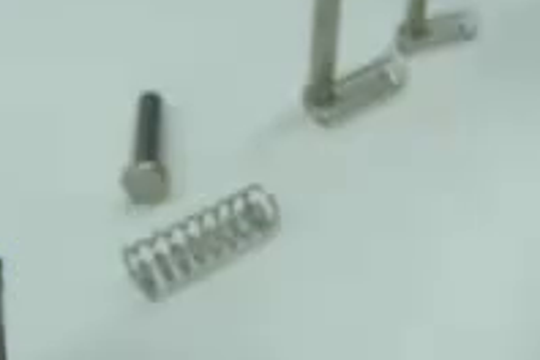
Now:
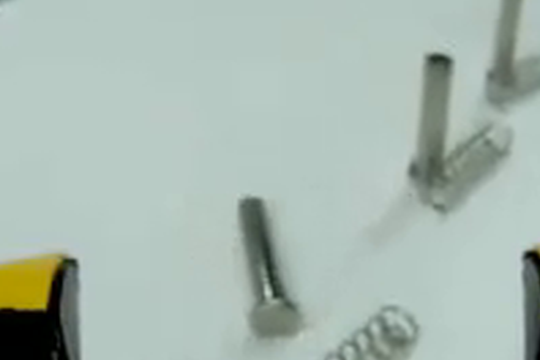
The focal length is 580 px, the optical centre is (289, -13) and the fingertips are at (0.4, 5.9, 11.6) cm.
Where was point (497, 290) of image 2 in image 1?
[367, 197]
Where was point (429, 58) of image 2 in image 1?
out of view
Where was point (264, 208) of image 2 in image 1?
[160, 101]
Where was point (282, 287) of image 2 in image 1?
[158, 158]
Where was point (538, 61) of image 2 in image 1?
[452, 18]
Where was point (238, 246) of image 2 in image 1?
[132, 132]
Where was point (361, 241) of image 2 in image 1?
[245, 139]
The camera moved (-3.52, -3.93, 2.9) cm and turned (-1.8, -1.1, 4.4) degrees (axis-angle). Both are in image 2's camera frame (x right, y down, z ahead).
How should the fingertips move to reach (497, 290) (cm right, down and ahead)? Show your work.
Same point in image 1: (367, 197)
Lens distortion: too large to triangulate
Estimated depth ≈ 17.2 cm
Right of the camera ≈ 7.2 cm
Down from the camera ≈ 10.5 cm
Offset = (right, down, depth) - fingertips = (7.2, 10.5, 17.2) - (0.4, 5.9, 11.6) = (6.8, 4.6, 5.6) cm
Between the fingers? no
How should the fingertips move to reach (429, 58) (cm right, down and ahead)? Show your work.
Same point in image 1: out of view, so can't triangulate
Estimated depth ≈ 21.0 cm
Right of the camera = (x - centre x) · depth / focal length = (429 - 289) · 21.0 / 580 = 5.1 cm
Down from the camera = (y - centre y) · depth / focal length = (58 - (-13)) · 21.0 / 580 = 2.6 cm
Offset = (right, down, depth) - fingertips = (5.1, 2.6, 21.0) - (0.4, 5.9, 11.6) = (4.7, -3.3, 9.4) cm
Between the fingers? no
